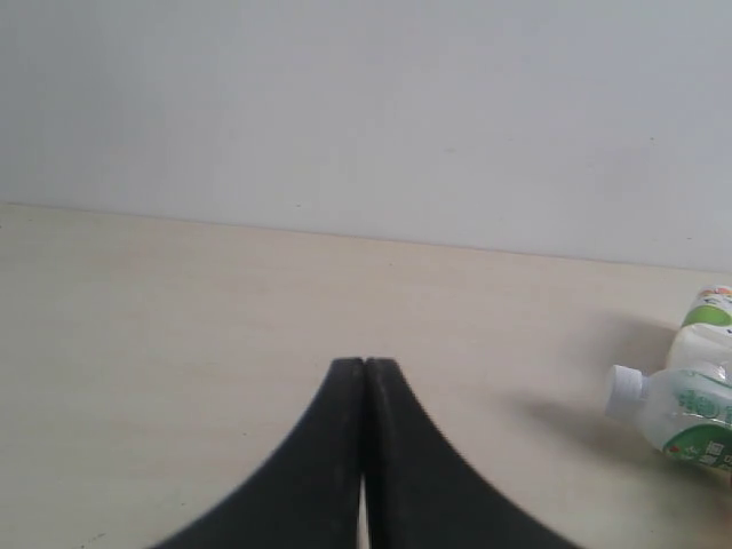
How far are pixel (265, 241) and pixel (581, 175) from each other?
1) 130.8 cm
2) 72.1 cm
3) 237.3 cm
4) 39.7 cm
4)
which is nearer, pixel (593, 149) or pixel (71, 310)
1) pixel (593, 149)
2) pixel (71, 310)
2)
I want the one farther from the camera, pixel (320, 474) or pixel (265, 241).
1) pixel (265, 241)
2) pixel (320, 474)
1)
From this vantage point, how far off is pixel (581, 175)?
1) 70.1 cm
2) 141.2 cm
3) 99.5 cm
1)
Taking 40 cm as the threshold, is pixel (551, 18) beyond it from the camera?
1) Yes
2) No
1)
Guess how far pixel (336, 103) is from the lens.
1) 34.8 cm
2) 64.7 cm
2)
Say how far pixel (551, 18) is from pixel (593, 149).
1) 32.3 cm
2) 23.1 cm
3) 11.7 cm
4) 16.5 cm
4)
